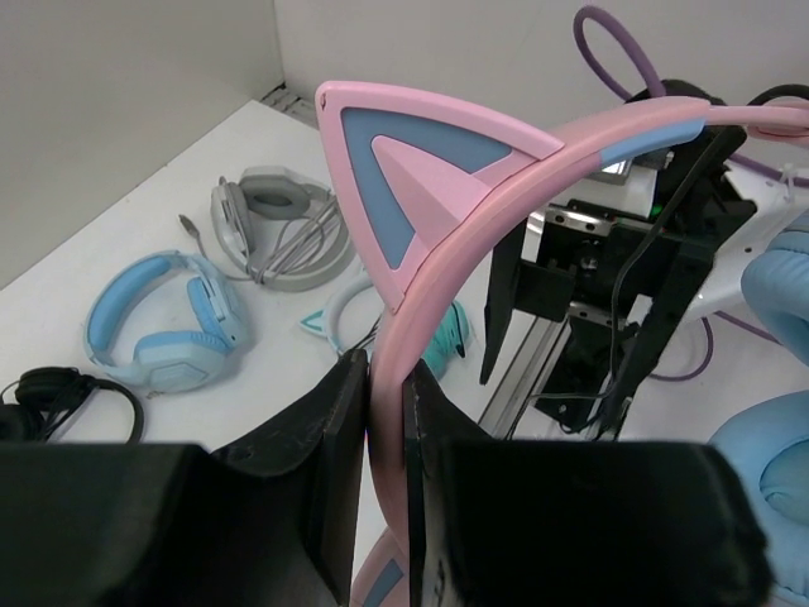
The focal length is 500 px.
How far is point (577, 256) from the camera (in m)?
0.34
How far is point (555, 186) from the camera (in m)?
0.11
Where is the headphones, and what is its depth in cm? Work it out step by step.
Pixel: (175, 361)
Edge pixels: (113, 378), (220, 272)
Apparent span = sqrt((220 - 113)^2 + (378 - 272)^2) = 151 px
Actual span: about 18.6 cm
Depth = focal length * actual span / apparent span = 500 * 18.6 / 151 = 61.6 cm
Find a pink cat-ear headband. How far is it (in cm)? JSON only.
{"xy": [436, 173], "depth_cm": 10.6}
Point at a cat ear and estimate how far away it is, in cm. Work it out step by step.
Pixel: (413, 157)
Edge pixels: (336, 82), (467, 216)
Apparent span = sqrt((467 - 336)^2 + (216 - 82)^2) = 187 px
Actual span: about 3.9 cm
Depth = focal length * actual span / apparent span = 500 * 3.9 / 187 = 10.4 cm
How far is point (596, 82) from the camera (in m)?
0.68
